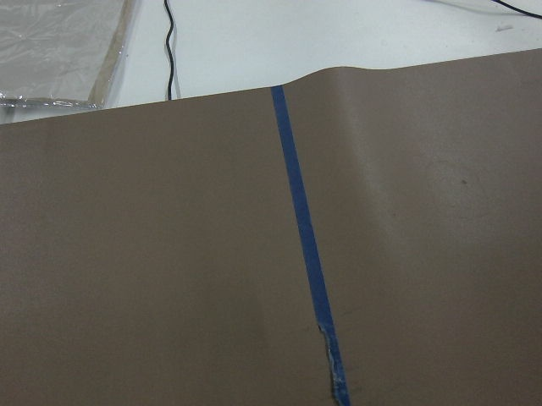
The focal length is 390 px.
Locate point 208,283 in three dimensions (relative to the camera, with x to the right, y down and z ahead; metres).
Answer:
(-0.042, 0.053, 0.264)

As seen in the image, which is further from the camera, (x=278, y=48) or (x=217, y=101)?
(x=278, y=48)

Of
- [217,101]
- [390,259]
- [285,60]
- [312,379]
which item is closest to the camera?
[312,379]

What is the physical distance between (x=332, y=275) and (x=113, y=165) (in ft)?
0.616

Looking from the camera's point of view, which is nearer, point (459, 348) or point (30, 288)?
point (459, 348)

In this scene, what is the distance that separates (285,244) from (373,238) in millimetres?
61

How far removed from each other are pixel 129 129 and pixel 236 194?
0.110 m

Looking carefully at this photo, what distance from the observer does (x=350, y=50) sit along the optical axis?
0.498 m

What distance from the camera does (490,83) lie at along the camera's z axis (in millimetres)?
329

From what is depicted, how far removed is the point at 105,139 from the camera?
0.320 meters

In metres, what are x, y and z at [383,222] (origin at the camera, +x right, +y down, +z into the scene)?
(0.079, 0.012, 0.278)

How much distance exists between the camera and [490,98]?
1.057ft

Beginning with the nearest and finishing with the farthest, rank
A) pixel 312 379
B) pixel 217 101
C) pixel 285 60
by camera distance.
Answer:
pixel 312 379, pixel 217 101, pixel 285 60

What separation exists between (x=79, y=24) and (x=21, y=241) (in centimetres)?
36.1

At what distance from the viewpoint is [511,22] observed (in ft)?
1.675

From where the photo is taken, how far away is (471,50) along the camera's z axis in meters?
0.492

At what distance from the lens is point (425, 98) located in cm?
32.5

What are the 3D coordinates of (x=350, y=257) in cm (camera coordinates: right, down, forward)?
(5.3, 3.6, 26.7)

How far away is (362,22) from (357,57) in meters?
0.065

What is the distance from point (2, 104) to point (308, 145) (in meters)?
0.383

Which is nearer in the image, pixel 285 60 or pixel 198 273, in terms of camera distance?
pixel 198 273

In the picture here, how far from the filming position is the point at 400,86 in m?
0.331

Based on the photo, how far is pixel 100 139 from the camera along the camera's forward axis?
1.051ft
